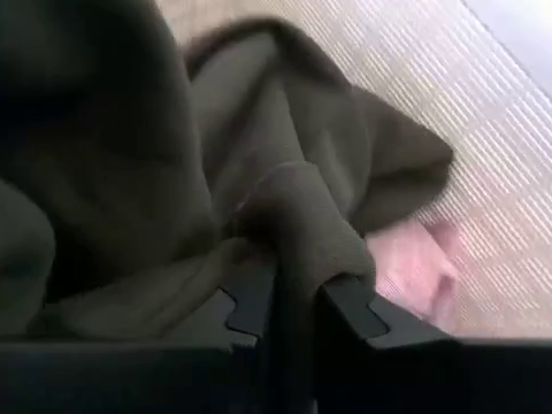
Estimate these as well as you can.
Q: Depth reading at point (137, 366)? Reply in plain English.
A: I'd say 3.4 cm.
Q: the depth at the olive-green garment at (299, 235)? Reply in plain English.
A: 9.4 cm from the camera.
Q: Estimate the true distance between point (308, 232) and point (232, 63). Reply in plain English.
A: Close to 9.8 cm.
